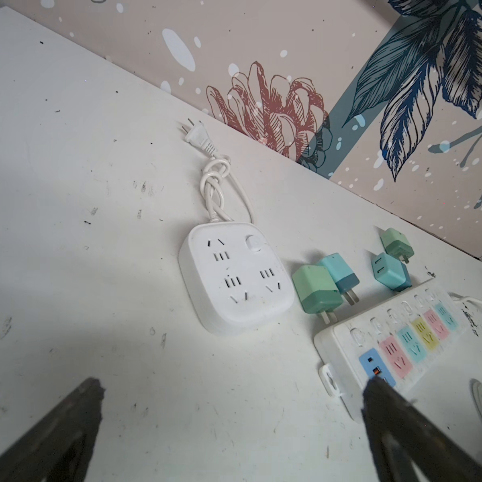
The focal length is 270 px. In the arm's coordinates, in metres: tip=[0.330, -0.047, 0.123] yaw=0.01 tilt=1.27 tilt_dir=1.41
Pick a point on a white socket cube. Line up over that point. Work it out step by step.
White socket cube: at (235, 279)
Spot straight below the gripper: (142, 444)
Gap right in the image ≈ 0.049 m
Gap up in the image ≈ 0.110 m
Image right, in the arm's axes = (cos(yaw), sin(yaw)) = (cos(0.01), sin(0.01)) = (1.000, 0.010)
Image up, in the arm's axes = (-sin(yaw), cos(yaw)) = (-0.010, 1.000)
Move = gap right · image right + gap up · image up = 0.049 · (1.000, 0.010) + 0.110 · (-0.010, 1.000) = (0.048, 0.110) m
Target = tip + move = (0.330, -0.047) + (0.048, 0.110) = (0.378, 0.063) m
Distance to move = √(0.048² + 0.110²) = 0.120 m
Lined up to begin with (within 0.02 m)? 0.120 ≥ 0.02, so no
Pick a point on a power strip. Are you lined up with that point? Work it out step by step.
Power strip: at (402, 346)
Spot straight below the gripper: (142, 444)
Gap right in the image ≈ 0.256 m
Gap up in the image ≈ 0.090 m
Image right, in the arm's axes = (cos(yaw), sin(yaw)) = (cos(0.01), sin(0.01)) = (1.000, 0.010)
Image up, in the arm's axes = (-sin(yaw), cos(yaw)) = (-0.010, 1.000)
Move = gap right · image right + gap up · image up = 0.256 · (1.000, 0.010) + 0.090 · (-0.010, 1.000) = (0.255, 0.093) m
Target = tip + move = (0.330, -0.047) + (0.255, 0.093) = (0.585, 0.046) m
Distance to move = √(0.255² + 0.093²) = 0.271 m
Lined up (within 0.02 m)? 0.271 ≥ 0.02, so no
